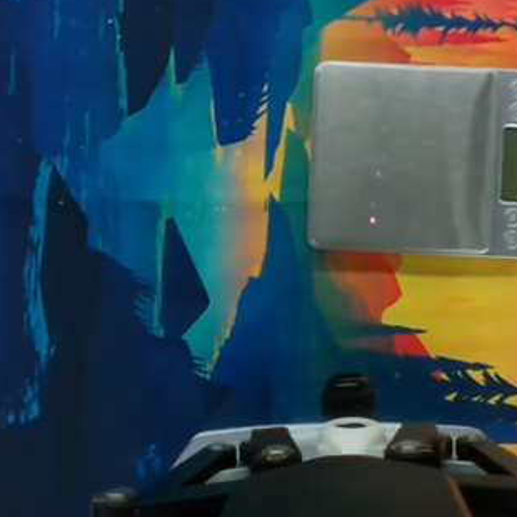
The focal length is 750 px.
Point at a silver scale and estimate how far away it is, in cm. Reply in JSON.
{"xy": [426, 129], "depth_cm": 38.5}
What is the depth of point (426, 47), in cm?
39.6
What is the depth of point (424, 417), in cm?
39.8
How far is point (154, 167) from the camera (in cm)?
39.4
